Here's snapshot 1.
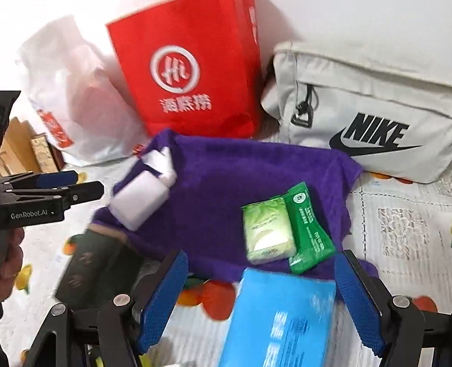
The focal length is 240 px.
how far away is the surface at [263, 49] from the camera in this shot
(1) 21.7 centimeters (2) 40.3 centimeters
(2) 40.3 centimeters
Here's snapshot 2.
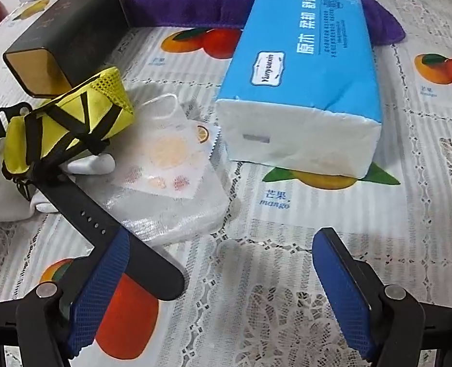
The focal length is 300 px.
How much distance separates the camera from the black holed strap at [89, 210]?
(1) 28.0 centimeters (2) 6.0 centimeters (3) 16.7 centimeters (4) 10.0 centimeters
(3) 16.7 centimeters
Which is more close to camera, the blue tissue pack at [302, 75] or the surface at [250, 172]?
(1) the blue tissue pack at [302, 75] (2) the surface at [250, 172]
(1) the blue tissue pack at [302, 75]
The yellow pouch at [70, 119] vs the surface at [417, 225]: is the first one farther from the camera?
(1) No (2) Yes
(2) Yes
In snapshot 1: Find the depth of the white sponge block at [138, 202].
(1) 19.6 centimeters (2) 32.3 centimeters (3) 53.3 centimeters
(2) 32.3 centimeters
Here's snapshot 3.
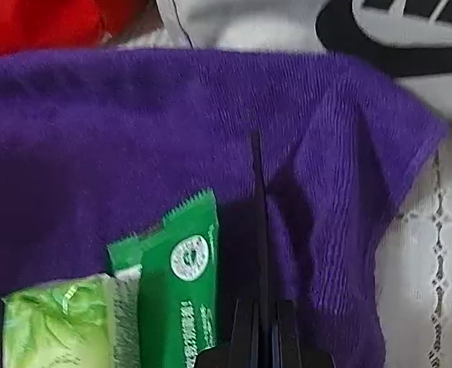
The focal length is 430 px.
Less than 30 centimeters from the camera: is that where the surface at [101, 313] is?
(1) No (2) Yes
(2) Yes
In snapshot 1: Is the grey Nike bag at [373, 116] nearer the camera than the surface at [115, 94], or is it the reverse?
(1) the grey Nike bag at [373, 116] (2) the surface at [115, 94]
(1) the grey Nike bag at [373, 116]
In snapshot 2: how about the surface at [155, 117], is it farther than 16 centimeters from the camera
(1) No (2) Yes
(2) Yes
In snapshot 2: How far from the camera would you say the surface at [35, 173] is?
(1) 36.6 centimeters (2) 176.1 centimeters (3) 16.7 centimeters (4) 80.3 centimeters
(3) 16.7 centimeters
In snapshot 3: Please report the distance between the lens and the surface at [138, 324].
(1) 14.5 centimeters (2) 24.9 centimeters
(1) 14.5 centimeters
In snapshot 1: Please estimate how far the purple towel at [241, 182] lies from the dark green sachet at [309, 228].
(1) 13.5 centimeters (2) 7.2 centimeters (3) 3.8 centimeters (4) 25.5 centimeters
(1) 13.5 centimeters
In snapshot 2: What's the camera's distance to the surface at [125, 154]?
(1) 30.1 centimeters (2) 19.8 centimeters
(2) 19.8 centimeters
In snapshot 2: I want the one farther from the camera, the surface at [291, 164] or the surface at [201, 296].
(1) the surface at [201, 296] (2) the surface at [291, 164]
(2) the surface at [291, 164]
